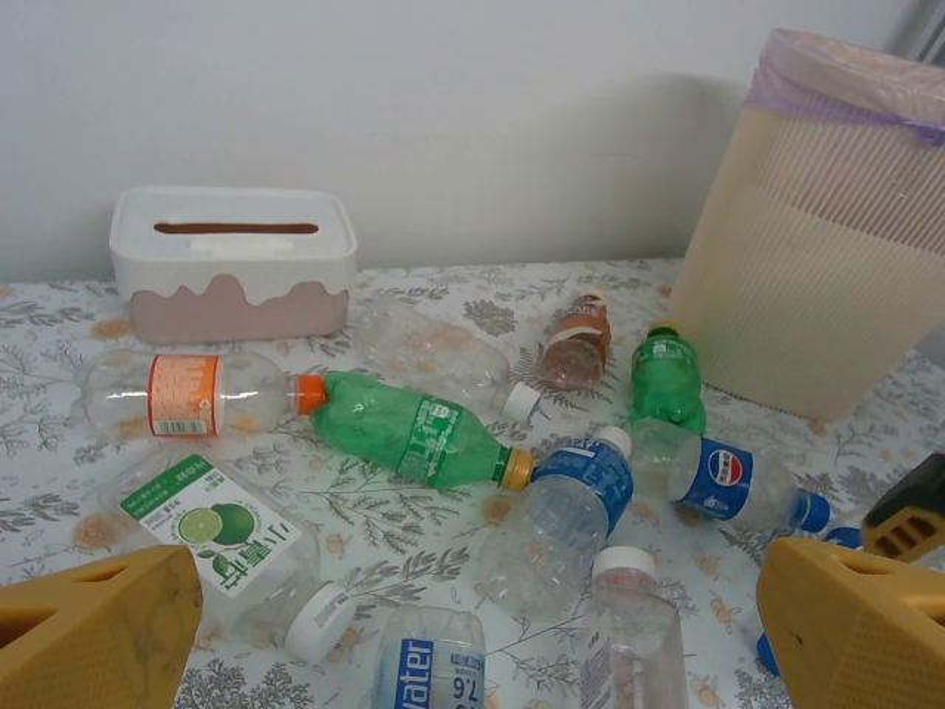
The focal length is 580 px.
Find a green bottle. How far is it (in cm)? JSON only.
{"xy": [421, 436], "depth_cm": 39.9}
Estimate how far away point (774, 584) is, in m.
0.089
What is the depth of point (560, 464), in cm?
39.8
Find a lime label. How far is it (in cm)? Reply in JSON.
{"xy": [192, 505], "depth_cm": 33.8}
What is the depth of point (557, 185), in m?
0.730
